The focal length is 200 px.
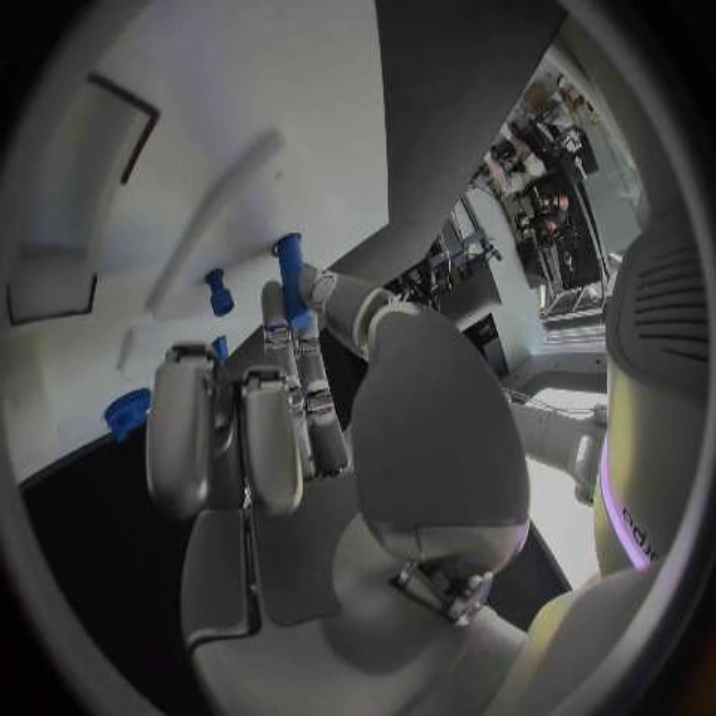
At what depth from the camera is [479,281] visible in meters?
1.24

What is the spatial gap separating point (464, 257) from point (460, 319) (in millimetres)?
376

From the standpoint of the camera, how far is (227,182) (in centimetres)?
6.1

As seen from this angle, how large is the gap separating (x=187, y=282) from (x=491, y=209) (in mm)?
3320

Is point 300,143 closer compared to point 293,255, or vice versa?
point 300,143

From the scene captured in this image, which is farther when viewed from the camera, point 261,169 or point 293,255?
point 293,255

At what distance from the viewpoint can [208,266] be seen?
3.48 inches

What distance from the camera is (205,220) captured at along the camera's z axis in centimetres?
6.7

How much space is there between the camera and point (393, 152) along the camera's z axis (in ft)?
0.35

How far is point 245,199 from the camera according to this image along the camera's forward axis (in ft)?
0.24

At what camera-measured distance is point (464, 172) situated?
0.562 feet

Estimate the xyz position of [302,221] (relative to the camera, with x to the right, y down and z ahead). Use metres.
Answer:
(-0.032, -0.069, 0.115)

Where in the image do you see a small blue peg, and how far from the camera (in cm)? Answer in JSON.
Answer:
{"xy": [287, 258], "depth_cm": 11.1}

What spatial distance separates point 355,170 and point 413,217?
160 mm

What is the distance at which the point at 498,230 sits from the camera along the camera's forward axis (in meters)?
2.16

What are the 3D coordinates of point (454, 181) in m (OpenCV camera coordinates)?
(0.120, -0.165, 0.184)

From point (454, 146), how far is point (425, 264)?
642 millimetres

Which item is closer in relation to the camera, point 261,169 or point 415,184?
point 261,169
